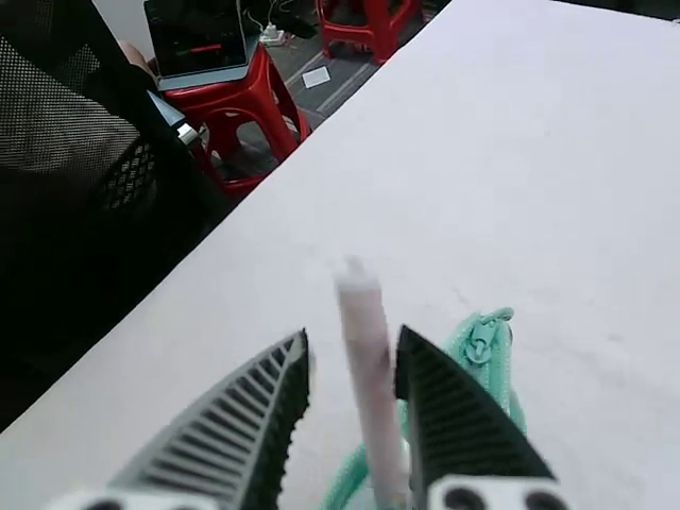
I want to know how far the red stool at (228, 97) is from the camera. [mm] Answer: About 1445 mm.
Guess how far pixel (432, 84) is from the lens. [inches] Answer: About 23.8 in.
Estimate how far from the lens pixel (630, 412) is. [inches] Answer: About 13.3 in.
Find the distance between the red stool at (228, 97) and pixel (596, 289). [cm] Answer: About 128.7 cm.
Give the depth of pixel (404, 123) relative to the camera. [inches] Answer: About 22.7 in.
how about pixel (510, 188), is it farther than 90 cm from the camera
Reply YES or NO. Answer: NO.
